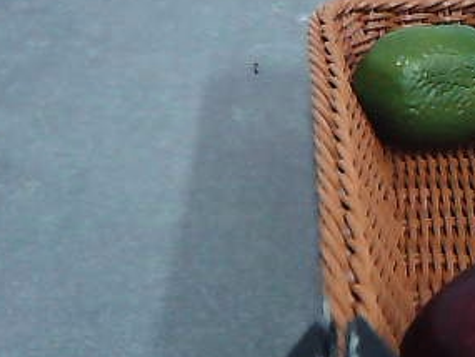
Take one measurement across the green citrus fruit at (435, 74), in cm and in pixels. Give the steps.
Actual size ≈ 5.8 cm
Endpoints: (433, 26), (440, 147)
Size in the image = sqrt((440 - 433)^2 + (147 - 26)^2) = 121 px
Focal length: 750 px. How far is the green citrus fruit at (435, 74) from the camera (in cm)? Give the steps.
Depth = focal length * actual size / size in the image = 750 * 5.8 / 121 = 36.0 cm
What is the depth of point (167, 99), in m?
0.436
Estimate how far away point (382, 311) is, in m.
0.228
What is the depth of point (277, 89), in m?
0.451
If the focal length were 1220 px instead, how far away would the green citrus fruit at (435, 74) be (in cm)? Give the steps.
Depth = focal length * actual size / size in the image = 1220 * 5.8 / 121 = 58.5 cm
